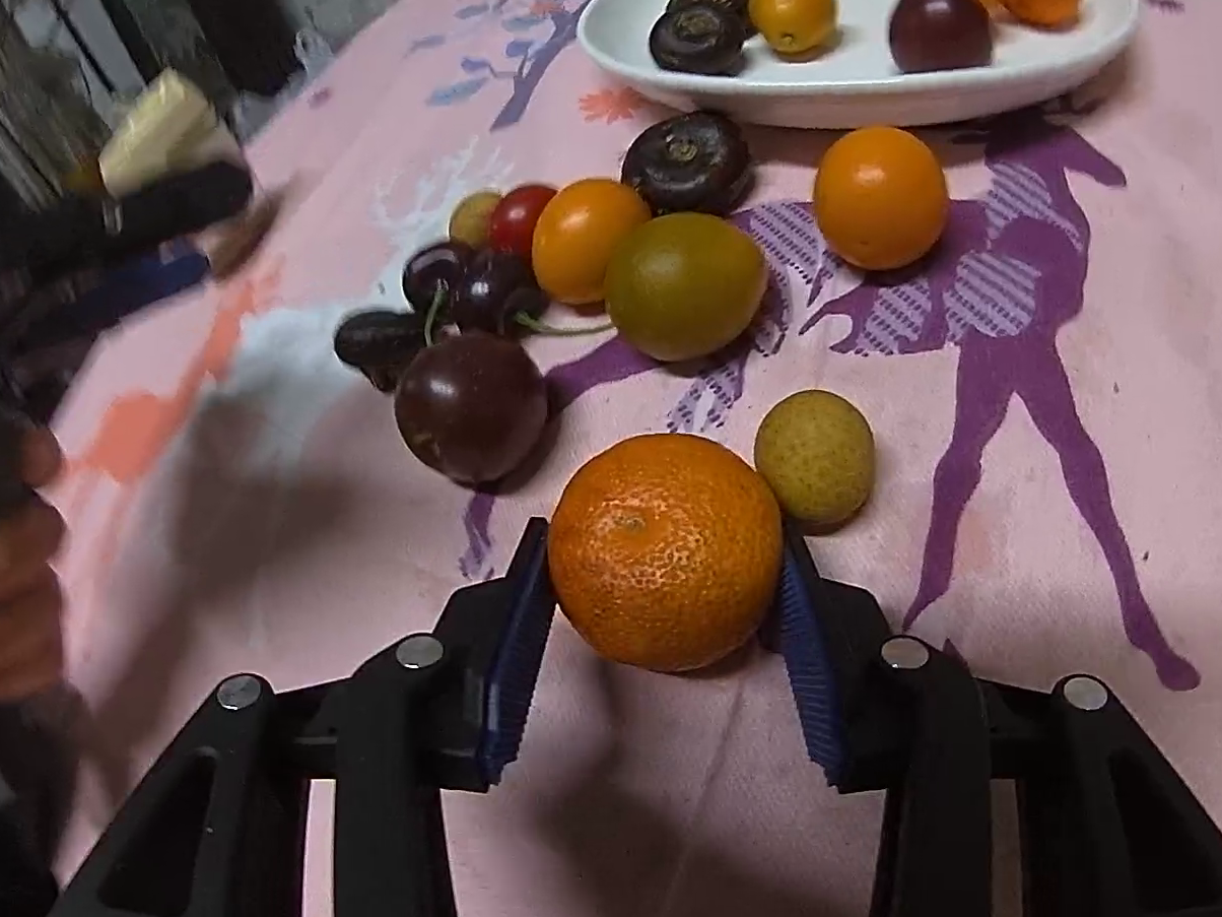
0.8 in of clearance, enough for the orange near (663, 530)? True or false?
false
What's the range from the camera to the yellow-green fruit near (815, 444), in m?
approx. 0.118 m
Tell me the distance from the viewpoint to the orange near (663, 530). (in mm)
approx. 102 mm
